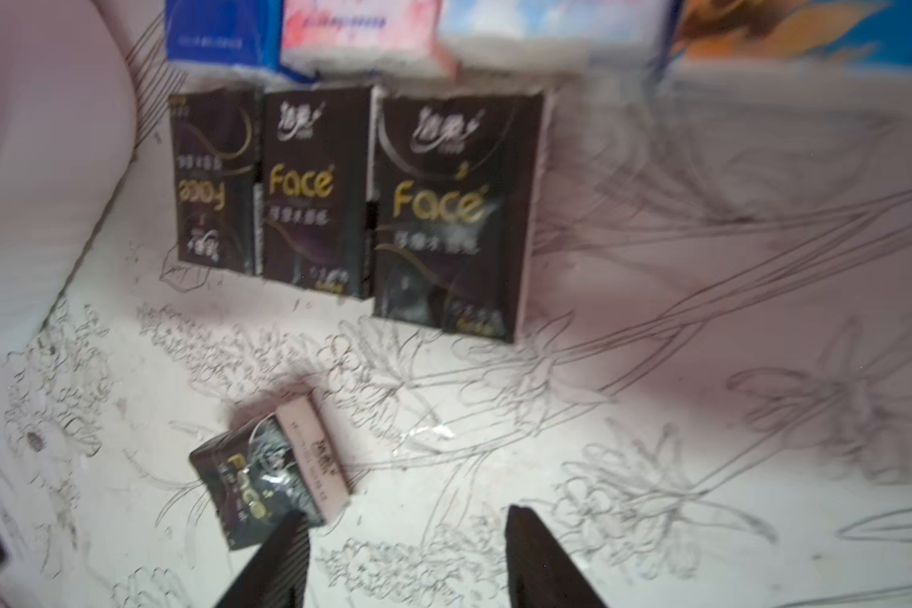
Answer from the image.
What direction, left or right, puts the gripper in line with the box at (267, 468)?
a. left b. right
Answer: a. left
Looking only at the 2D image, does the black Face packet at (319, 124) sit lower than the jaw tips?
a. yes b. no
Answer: b. no
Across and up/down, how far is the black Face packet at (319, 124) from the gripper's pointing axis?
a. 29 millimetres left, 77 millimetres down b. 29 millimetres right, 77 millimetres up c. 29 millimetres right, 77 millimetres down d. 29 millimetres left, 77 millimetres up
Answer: d. 29 millimetres left, 77 millimetres up
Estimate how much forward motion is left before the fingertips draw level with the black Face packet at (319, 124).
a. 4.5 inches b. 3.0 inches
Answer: b. 3.0 inches
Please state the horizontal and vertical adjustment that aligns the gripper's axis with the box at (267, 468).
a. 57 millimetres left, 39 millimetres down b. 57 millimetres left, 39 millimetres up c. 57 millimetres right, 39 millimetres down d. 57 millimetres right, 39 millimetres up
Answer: a. 57 millimetres left, 39 millimetres down
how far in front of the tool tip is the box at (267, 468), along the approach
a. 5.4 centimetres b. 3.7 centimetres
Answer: a. 5.4 centimetres
